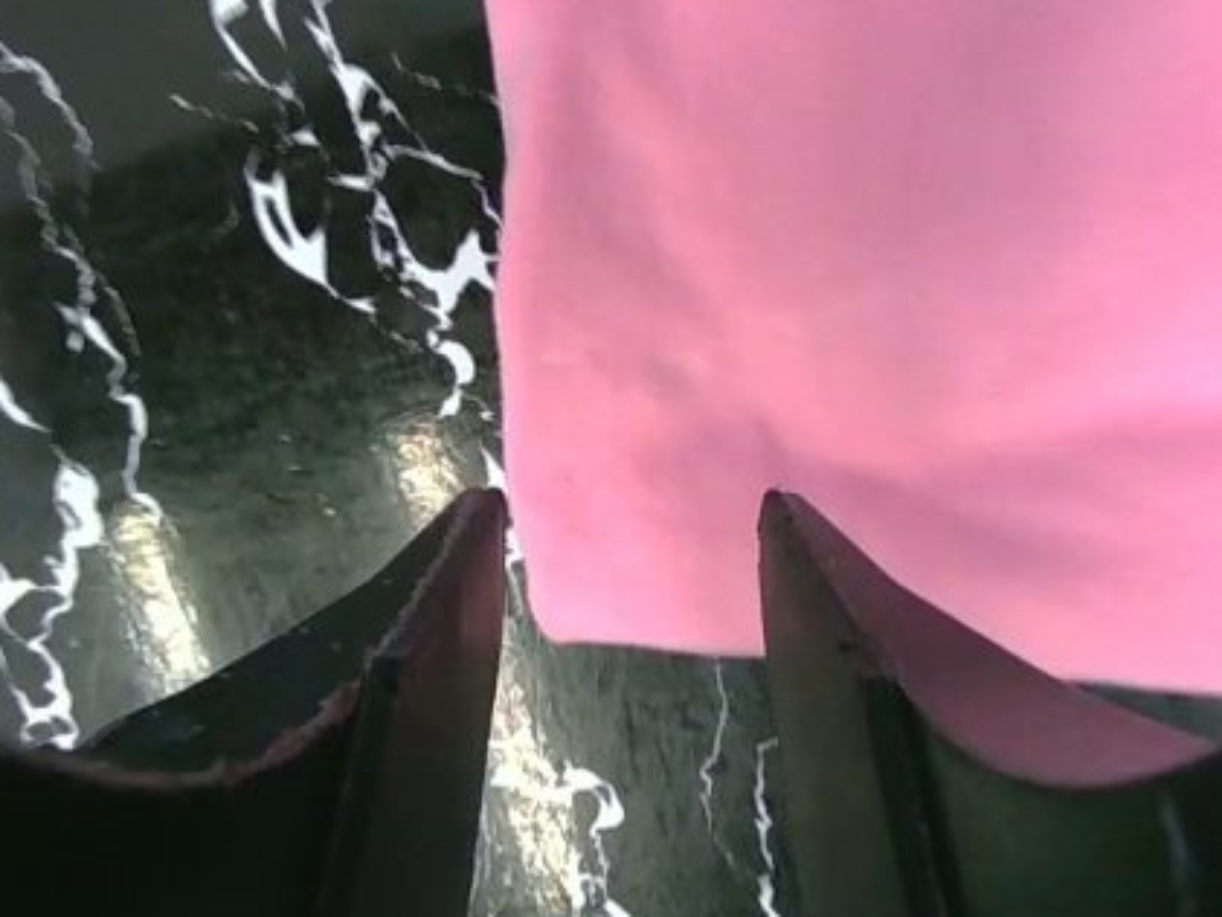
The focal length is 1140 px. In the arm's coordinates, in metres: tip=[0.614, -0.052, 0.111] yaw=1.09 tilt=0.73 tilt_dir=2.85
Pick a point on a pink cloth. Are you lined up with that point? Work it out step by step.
Pink cloth: pixel (1031, 56)
Going straight down, the gripper lands at: (699, 403)
Error right in the image ≈ 0.059 m
Error up in the image ≈ 0.065 m
Image right, in the arm's axes = (cos(yaw), sin(yaw)) = (cos(1.09), sin(1.09)) = (0.462, 0.887)
Image up, in the arm's axes = (-sin(yaw), cos(yaw)) = (-0.887, 0.462)
Move = error right * image right + error up * image up = 0.059 * (0.462, 0.887) + 0.065 * (-0.887, 0.462) = (-0.030, 0.082) m
New position = tip + move = (0.614, -0.052) + (-0.030, 0.082) = (0.584, 0.030) m
Length of the move = sqrt((-0.030)^2 + 0.082^2) = 0.087 m
Lined up (within 0.02 m)? 0.087 >= 0.02, so no
